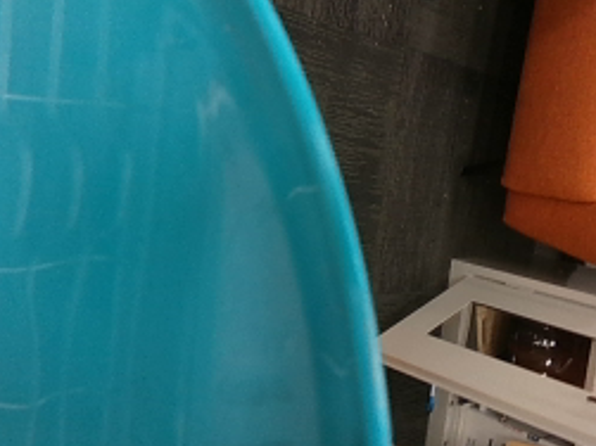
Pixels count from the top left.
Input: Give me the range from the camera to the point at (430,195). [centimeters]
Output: 183.7 centimeters.
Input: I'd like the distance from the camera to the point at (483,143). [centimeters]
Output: 194.2 centimeters.
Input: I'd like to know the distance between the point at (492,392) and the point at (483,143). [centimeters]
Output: 75.6 centimeters.
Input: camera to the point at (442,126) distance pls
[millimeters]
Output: 1813 millimeters.
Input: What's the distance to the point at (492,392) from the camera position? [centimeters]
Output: 143.6 centimeters.
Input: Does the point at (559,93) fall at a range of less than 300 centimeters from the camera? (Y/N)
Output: Y.
